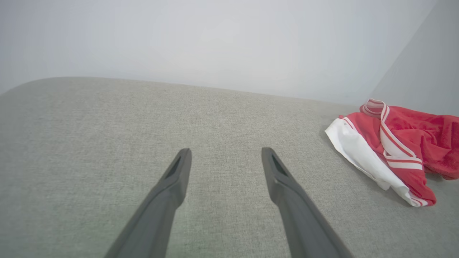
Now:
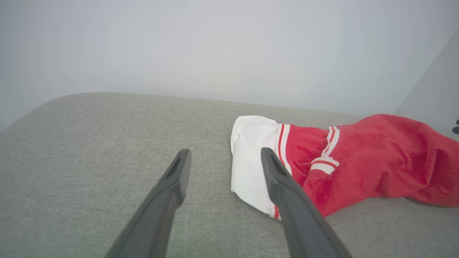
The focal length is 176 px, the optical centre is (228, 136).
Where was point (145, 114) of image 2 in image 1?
[130, 98]
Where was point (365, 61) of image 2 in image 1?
[341, 52]
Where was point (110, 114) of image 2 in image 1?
[92, 99]
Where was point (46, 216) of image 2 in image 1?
[37, 204]
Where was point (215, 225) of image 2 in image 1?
[214, 202]
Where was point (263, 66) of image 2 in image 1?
[246, 53]
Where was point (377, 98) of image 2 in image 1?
[349, 87]
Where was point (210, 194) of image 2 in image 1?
[207, 174]
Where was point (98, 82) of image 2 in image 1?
[70, 66]
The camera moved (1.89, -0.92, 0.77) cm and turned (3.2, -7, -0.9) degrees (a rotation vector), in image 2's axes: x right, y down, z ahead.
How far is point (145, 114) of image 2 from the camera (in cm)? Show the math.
Same point in image 1: (130, 98)
Lens distortion: small
With the camera's turn undone = (130, 98) rotated by (-3.2, 7, 0.9) degrees = (158, 109)
Parallax in x = 158 - 145 = 13 px
Pixels from centre = 158 - 228 = -70 px
Depth = (focal length × move right - pixels from centre × move ahead) / parallax = (176 × 1.89 - (-70) × 0.77) / 13 = (332.64 - (-53.9)) / 13 = 386.54 / 13 = 29.7 cm
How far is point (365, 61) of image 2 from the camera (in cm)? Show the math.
Same point in image 1: (341, 52)
Lens distortion: too large to triangulate
Depth by eye ≈ 50.5 cm
